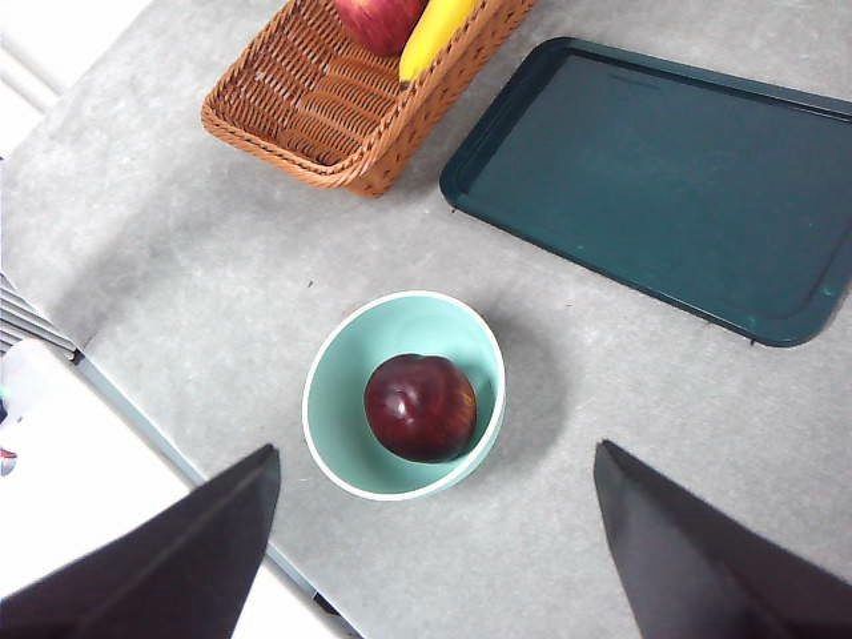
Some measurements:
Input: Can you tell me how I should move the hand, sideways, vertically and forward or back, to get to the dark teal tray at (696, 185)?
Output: 16.3 cm to the right, 1.3 cm up and 27.8 cm forward.
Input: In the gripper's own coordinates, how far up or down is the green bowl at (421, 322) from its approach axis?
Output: 6.7 cm down.
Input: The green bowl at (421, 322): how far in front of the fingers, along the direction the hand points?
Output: 24.5 cm.
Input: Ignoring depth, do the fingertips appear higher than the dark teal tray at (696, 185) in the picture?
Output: No.
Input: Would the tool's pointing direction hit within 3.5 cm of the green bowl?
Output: No.
